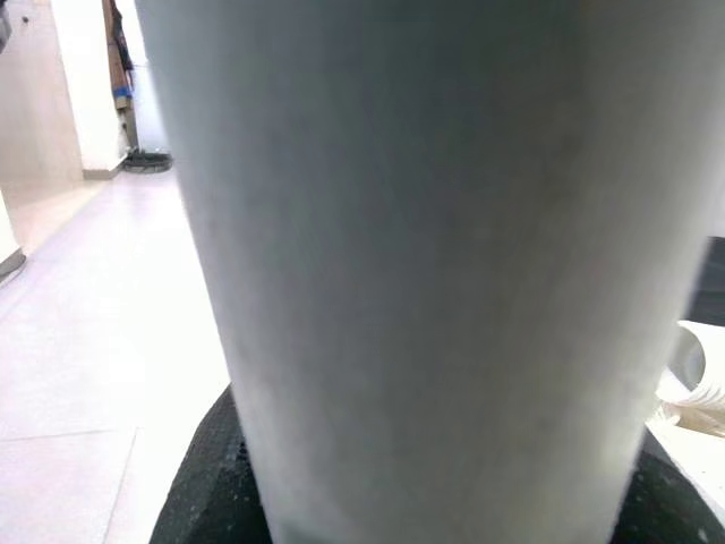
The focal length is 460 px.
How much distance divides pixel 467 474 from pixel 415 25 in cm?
5.6

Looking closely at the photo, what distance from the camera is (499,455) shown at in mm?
61

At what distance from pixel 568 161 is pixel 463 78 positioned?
15 millimetres

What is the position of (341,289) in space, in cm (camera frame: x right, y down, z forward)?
(-0.3, 0.3, 5.6)

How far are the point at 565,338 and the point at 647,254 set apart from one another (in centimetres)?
1.4

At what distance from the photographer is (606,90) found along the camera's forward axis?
5.0cm

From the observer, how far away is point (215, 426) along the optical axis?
7.0 cm

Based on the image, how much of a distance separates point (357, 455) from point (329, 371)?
0.041 ft

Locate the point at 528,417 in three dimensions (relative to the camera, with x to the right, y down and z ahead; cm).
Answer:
(2.2, 2.0, 5.9)

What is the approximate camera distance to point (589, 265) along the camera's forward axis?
5.6 centimetres

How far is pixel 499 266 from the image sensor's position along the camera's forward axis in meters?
0.055

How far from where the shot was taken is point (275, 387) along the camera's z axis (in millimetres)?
64

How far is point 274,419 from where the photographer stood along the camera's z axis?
0.209 feet

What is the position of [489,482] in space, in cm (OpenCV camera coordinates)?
(1.7, 3.0, 6.3)

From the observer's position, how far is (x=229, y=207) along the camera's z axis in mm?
60

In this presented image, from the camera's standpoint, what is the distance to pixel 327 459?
0.063 metres
